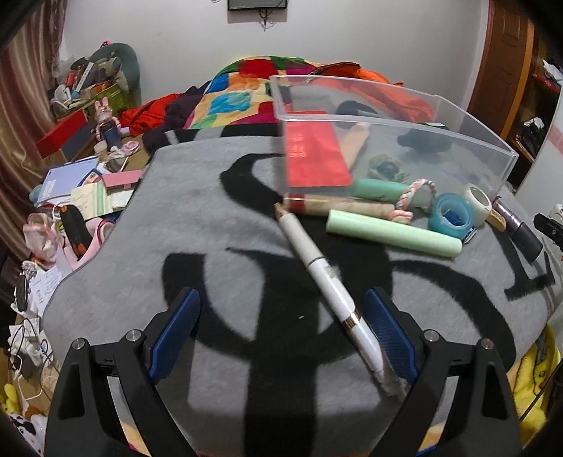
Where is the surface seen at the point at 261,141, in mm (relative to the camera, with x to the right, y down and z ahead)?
(-23, -100, 241)

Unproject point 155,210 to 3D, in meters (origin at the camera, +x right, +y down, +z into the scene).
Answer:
(-0.109, -0.015, 0.169)

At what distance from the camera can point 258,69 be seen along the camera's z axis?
0.673 meters

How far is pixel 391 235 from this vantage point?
136mm

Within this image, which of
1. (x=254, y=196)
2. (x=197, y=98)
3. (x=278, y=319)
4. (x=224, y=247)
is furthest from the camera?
(x=197, y=98)

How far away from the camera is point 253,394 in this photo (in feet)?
0.266

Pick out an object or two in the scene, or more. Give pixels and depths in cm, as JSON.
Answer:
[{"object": "blanket", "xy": [217, 226], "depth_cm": 15.4}, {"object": "bin", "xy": [391, 114], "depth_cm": 25.4}, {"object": "white pen", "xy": [326, 277], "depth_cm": 11.5}]

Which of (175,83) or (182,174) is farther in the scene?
(175,83)

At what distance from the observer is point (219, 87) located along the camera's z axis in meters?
0.632

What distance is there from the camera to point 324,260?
4.84 inches

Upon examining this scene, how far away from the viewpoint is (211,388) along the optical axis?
0.082 metres

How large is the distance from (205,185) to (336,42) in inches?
69.83

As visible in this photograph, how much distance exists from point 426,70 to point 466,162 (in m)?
2.125

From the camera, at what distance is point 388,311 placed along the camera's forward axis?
0.085m

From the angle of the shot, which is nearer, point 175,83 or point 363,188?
point 363,188

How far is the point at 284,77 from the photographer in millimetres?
219

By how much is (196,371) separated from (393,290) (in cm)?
11.9

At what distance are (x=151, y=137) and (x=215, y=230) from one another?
0.814 m
